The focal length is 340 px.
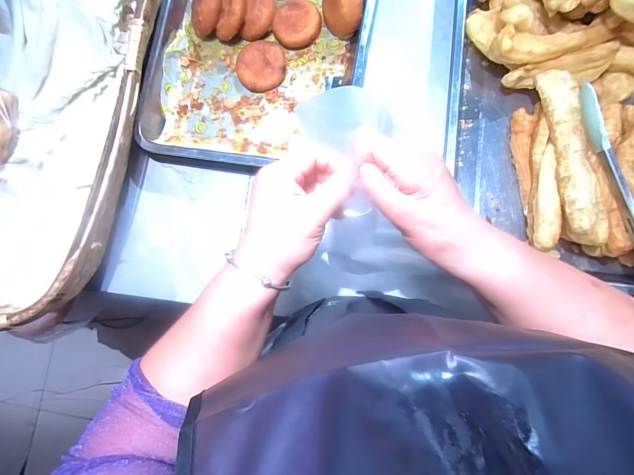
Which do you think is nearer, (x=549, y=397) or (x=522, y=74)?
(x=549, y=397)

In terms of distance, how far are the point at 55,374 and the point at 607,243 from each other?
1.941 metres

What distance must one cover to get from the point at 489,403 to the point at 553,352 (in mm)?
52

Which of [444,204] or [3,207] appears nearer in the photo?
[444,204]

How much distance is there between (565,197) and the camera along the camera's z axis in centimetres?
44.0

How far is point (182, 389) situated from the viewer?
270 mm

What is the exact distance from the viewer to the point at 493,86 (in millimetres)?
521

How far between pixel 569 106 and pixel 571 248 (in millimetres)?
197

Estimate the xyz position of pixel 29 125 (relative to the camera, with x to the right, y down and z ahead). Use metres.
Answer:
(-0.501, -0.197, 0.589)

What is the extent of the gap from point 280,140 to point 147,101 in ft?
0.739

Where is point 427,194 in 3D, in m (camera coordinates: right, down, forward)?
(0.087, -0.035, 0.270)

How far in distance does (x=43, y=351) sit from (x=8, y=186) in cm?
122.2

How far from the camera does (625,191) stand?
1.361 feet

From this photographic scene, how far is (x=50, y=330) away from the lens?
101.7 cm

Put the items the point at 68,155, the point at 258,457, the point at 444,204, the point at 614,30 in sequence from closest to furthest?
1. the point at 258,457
2. the point at 444,204
3. the point at 614,30
4. the point at 68,155

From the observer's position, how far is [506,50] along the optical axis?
462 millimetres

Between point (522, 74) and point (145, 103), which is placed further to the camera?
point (145, 103)

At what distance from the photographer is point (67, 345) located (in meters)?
1.516

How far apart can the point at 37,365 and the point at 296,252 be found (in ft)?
5.815

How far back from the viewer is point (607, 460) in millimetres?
144

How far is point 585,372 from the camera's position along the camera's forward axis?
173mm

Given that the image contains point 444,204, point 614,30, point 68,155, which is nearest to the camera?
point 444,204

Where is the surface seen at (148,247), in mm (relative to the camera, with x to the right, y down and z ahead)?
(-282, 16, 571)
